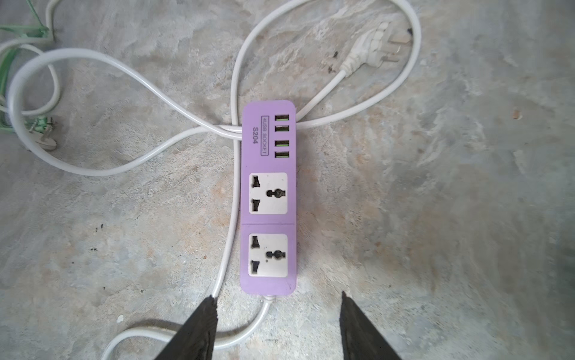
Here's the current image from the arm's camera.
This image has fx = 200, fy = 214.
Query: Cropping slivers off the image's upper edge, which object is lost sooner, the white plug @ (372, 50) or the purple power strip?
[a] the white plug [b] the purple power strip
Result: a
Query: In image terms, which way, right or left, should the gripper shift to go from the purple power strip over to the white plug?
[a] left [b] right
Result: b
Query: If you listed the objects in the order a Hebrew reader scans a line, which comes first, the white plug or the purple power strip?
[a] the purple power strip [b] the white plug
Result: b
